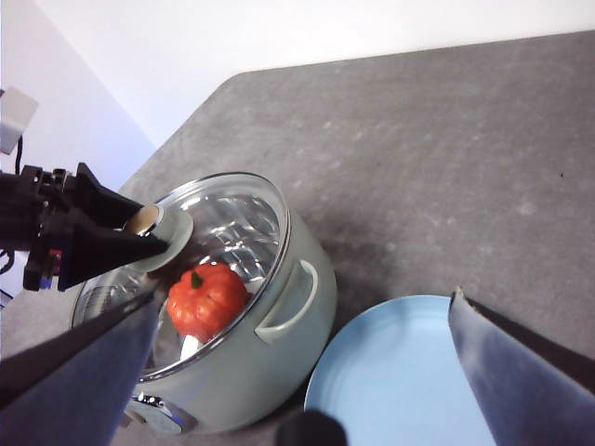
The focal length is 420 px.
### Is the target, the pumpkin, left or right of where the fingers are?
left

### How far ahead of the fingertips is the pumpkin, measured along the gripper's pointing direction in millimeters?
roughly 239mm

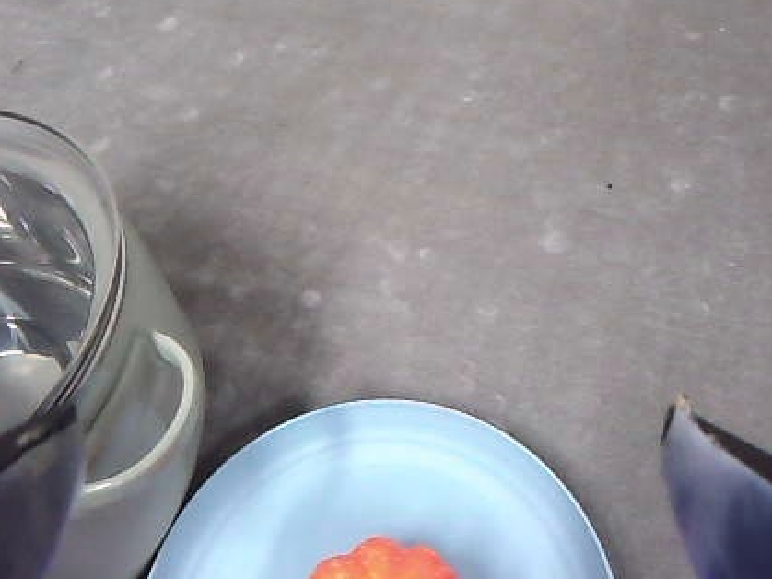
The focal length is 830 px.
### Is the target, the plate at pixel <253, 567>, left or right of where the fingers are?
left

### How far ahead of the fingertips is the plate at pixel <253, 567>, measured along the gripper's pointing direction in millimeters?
roughly 190mm

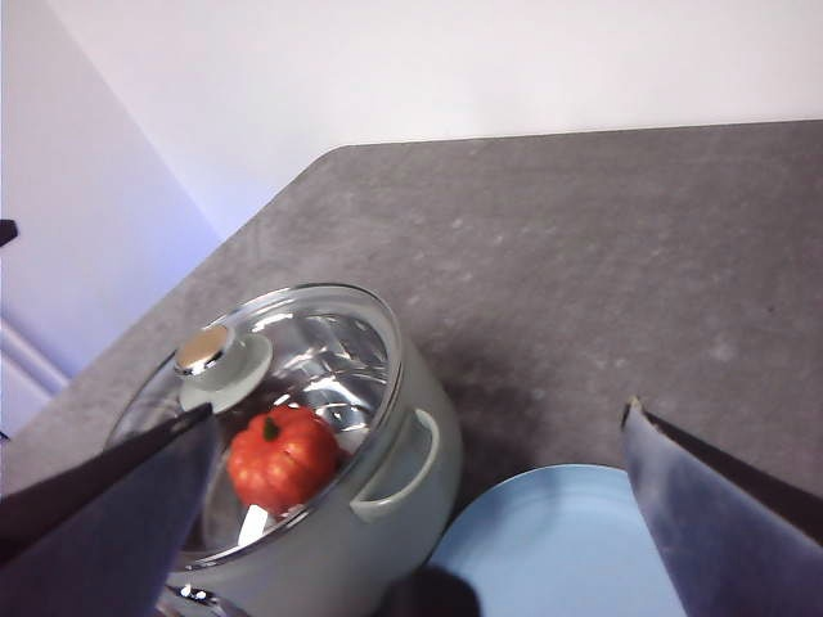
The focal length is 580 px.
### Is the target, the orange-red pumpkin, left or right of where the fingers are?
left

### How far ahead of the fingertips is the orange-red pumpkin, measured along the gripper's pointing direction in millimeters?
roughly 229mm

